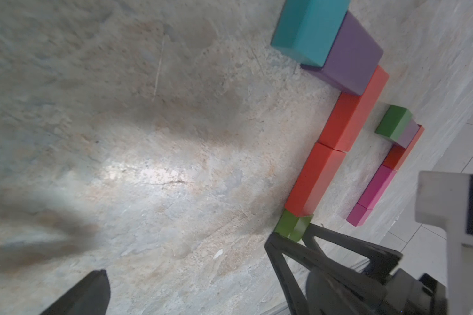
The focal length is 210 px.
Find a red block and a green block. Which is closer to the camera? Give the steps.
Red block: pixel (324, 160), depth ≈ 16.7 cm
Green block: pixel (397, 119), depth ≈ 21.8 cm
Comparison: 16.7 < 21.8
Answer: red block
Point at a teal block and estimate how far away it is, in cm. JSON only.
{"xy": [316, 7], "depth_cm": 9.3}
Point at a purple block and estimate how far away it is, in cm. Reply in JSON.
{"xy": [356, 53], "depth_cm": 12.4}
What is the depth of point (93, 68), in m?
0.071
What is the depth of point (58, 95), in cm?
6.9
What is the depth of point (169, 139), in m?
0.098
